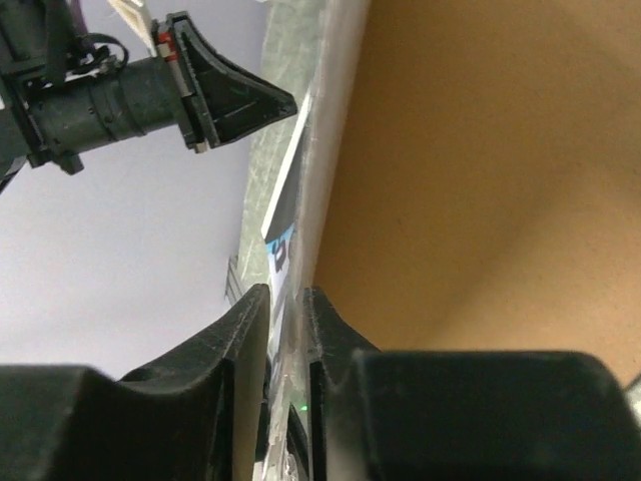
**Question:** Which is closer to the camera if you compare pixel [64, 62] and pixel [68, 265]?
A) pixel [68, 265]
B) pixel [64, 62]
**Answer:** B)

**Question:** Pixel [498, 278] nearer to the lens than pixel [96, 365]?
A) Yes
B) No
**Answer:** A)

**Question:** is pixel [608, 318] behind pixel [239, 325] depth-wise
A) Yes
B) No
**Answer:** A)

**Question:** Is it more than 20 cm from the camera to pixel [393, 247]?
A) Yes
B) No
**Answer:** A)

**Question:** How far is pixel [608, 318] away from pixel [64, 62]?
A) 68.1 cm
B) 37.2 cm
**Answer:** B)

